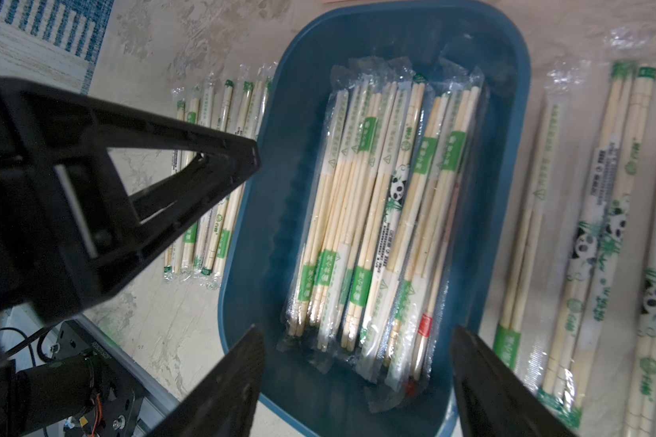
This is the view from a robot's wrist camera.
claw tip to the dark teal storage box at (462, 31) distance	16.9 centimeters.
